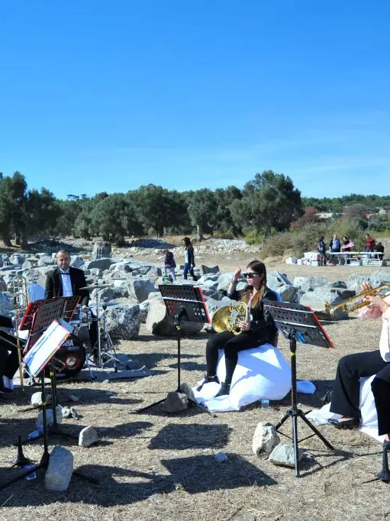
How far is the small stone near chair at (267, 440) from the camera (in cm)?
477.0
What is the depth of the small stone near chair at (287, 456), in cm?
458.2
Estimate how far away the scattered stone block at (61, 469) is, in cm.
423.4
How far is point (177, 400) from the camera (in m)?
6.09
